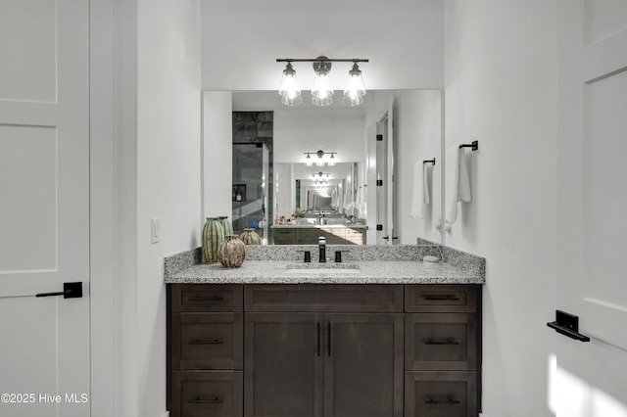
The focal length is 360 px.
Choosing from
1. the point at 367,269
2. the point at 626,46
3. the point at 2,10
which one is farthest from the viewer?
the point at 367,269

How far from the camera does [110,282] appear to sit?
155cm

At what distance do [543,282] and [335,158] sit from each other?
157 cm

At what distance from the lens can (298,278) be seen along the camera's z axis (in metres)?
1.91

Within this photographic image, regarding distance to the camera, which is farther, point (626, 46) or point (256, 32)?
point (256, 32)

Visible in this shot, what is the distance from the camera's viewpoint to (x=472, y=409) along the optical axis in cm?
189

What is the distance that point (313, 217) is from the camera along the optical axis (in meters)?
2.59

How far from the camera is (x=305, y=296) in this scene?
1925mm

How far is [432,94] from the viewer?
2.44 meters

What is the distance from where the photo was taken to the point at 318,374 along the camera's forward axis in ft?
6.25

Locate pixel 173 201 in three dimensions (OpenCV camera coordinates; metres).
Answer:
(-0.78, -0.04, 2.01)

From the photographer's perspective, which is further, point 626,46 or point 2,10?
point 2,10

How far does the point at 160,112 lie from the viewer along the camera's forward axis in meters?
1.82

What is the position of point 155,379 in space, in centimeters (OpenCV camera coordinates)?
(-78, 85, 179)

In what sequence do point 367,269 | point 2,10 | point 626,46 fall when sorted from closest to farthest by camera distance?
point 626,46, point 2,10, point 367,269

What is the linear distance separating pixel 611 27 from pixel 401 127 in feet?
5.16

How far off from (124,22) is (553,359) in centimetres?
221

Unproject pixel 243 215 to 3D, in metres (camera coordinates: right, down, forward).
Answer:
(-0.49, 0.05, 2.54)

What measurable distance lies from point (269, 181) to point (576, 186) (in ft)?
6.17

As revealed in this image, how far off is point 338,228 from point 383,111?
87cm

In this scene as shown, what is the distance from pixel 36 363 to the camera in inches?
58.8

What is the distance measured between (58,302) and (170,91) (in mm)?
1156

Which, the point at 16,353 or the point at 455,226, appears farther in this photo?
the point at 455,226
